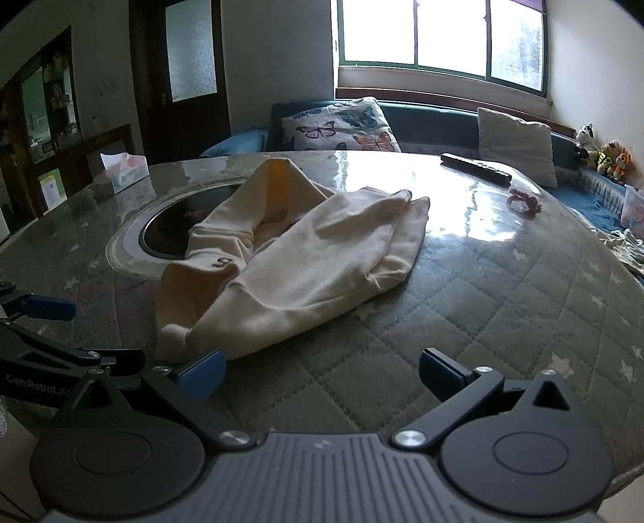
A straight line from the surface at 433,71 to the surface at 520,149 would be 121.6cm long.
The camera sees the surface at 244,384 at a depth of 18.3cm.
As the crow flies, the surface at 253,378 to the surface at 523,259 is 30.3cm.
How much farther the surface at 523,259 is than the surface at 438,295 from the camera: 4.0cm.
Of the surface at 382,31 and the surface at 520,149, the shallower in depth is the surface at 520,149.
